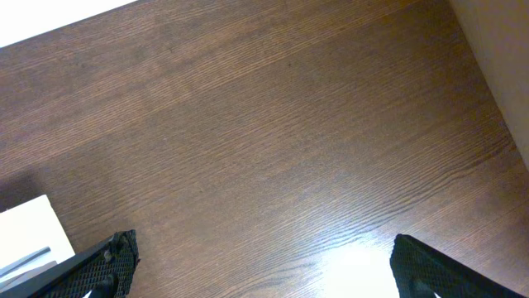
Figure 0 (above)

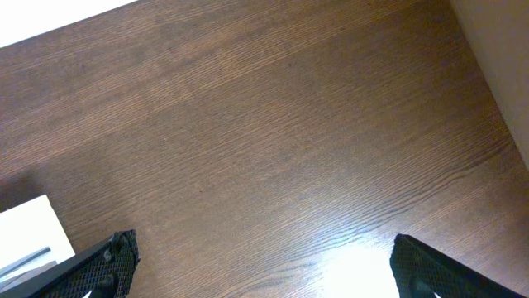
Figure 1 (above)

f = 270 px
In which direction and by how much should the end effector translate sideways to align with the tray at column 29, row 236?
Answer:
0.273 metres to the left.
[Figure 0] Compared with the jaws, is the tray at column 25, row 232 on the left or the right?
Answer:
Left.
